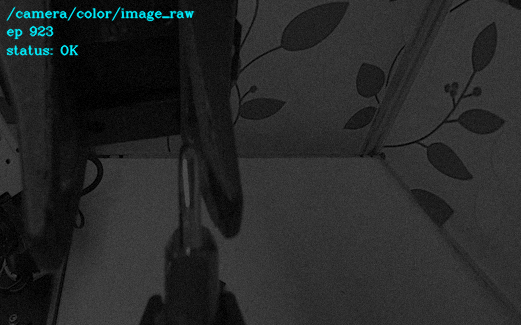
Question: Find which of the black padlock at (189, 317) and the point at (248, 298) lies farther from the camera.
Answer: The point at (248, 298).

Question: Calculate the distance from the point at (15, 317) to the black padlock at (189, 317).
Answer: 47.2 cm.

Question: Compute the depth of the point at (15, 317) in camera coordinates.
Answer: 40.2 cm.

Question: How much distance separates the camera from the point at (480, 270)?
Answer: 73.2 cm.

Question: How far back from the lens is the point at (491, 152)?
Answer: 71.0 cm.

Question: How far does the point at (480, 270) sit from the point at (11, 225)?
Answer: 78.3 cm.

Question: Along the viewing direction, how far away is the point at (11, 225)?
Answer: 36.0 cm.

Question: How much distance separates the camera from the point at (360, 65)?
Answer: 82.7 cm.

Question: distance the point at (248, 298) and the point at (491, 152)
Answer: 50.9 cm.

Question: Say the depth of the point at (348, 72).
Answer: 82.7 cm.

